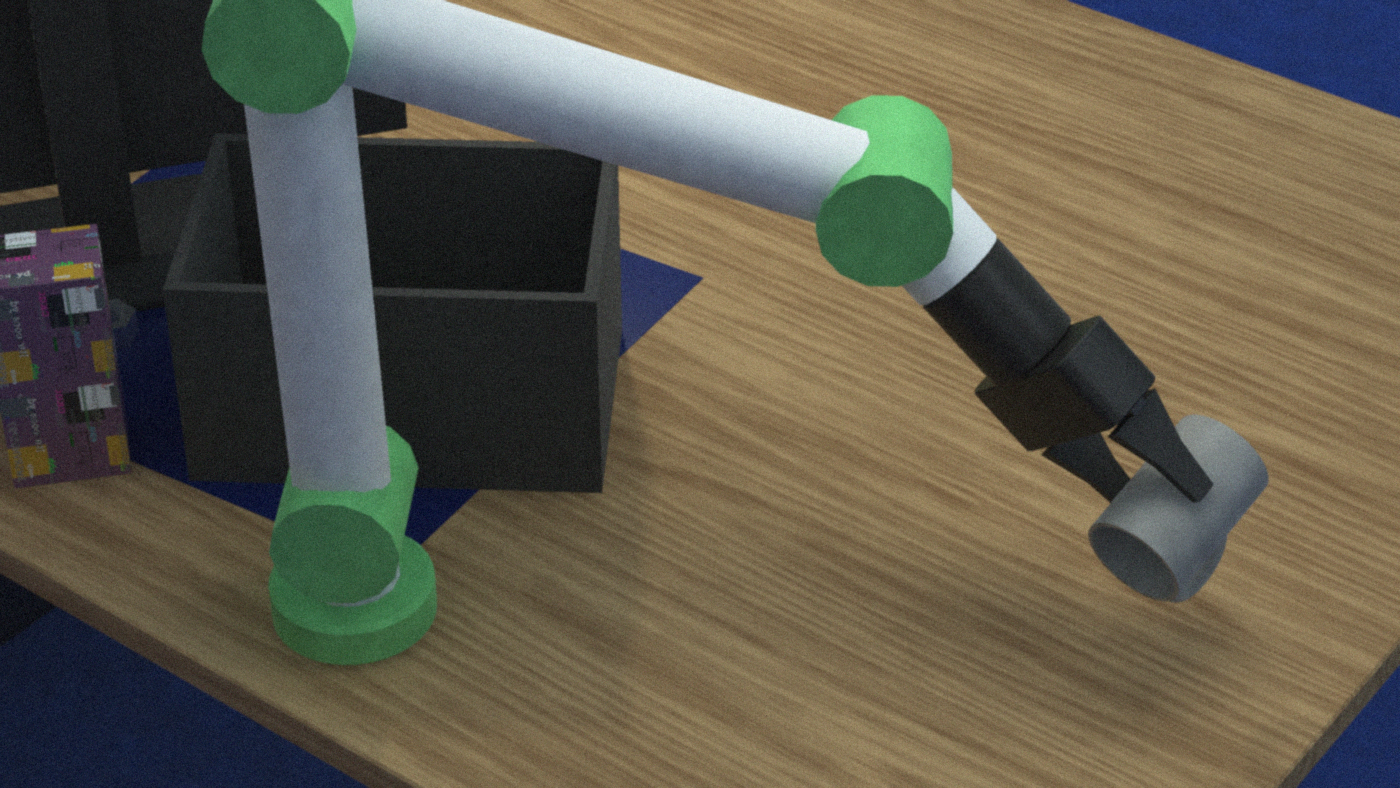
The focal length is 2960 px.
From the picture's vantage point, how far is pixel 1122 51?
2622mm

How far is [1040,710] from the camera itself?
195.5 centimetres

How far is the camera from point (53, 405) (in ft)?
6.90

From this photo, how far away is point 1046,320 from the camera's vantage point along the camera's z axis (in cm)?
188.1

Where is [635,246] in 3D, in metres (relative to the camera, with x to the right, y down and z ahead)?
(-0.052, -0.119, 2.384)

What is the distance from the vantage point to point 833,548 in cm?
208.6

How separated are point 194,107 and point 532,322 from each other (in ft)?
1.39

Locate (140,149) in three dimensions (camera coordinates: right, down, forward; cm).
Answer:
(-43.8, -19.1, 232.0)

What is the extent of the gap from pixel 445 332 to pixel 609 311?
15.0 centimetres

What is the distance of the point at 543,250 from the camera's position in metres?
2.24

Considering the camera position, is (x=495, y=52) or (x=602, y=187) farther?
(x=602, y=187)

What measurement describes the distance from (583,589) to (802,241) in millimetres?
454

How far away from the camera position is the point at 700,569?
2.07m

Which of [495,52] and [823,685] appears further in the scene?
[823,685]

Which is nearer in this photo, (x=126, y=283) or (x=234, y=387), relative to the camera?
(x=234, y=387)

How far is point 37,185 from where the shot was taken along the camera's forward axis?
2313 mm

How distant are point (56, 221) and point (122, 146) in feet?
0.47
